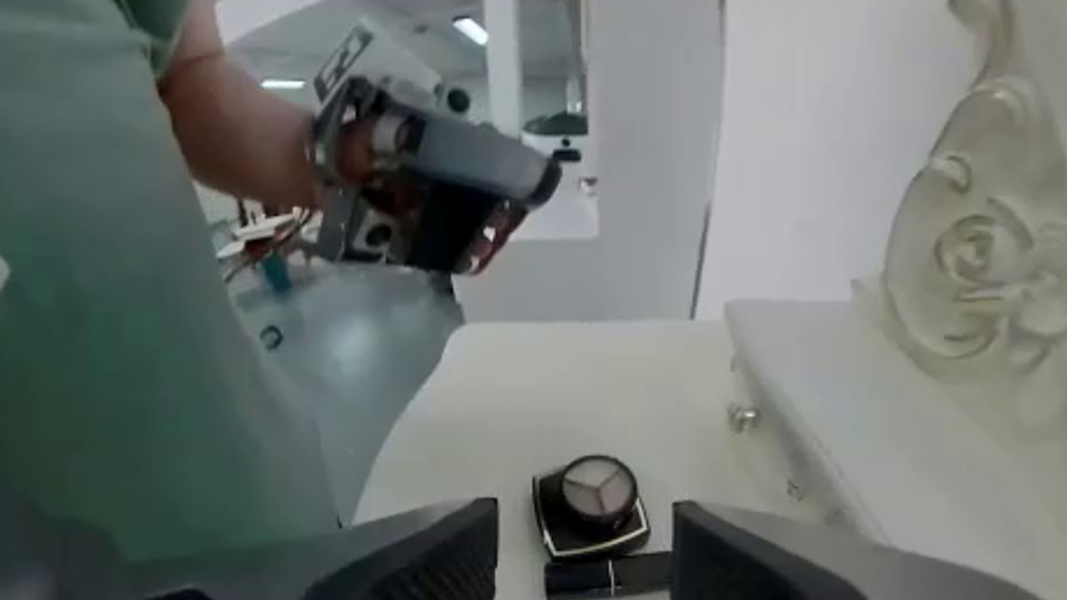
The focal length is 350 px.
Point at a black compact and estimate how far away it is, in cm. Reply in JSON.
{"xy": [589, 512], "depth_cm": 19.0}
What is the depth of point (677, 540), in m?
0.090
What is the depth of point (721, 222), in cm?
65.8
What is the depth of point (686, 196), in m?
0.699
